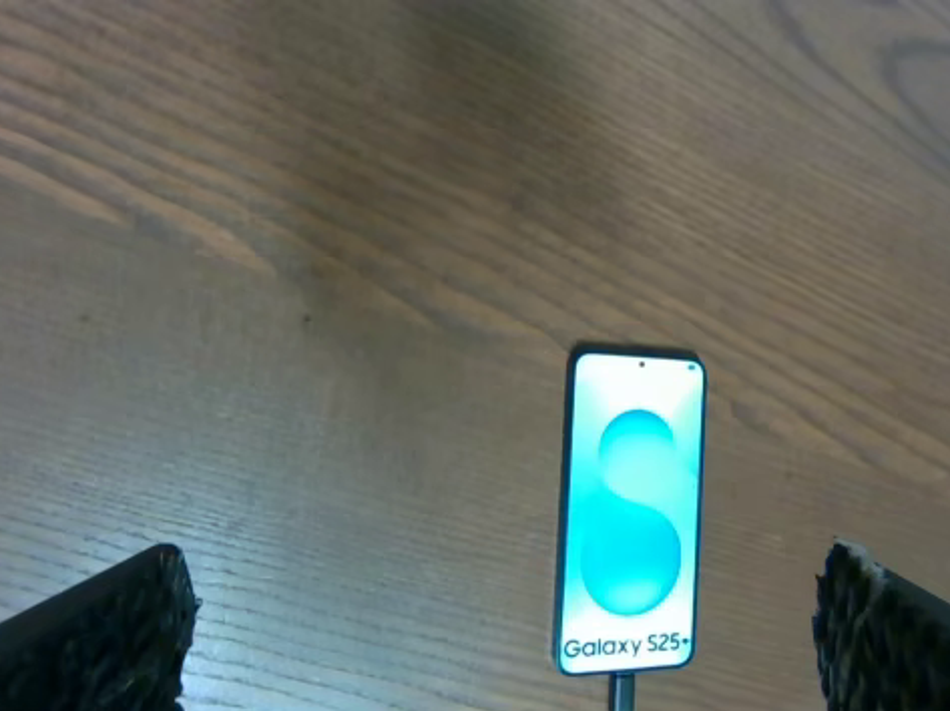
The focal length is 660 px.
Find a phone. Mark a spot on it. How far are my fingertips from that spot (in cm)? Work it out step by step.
Where the fingertips would meet: pixel (511, 593), depth ≈ 9.5 cm
Phone: pixel (635, 384), depth ≈ 32.4 cm
Forward = object depth - fingertip depth = 32.4 - 9.5 = 22.9 cm
Right of the fingertips ≈ 5.9 cm
Down from the fingertips ≈ -2.3 cm
Total distance = sqrt(forward^2 + right^2 + down^2) = sqrt(22.9^2 + 5.9^2 + (-2.3)^2) = 23.8 cm
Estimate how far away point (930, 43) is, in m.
0.408
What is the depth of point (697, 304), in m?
0.348
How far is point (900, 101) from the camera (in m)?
0.398
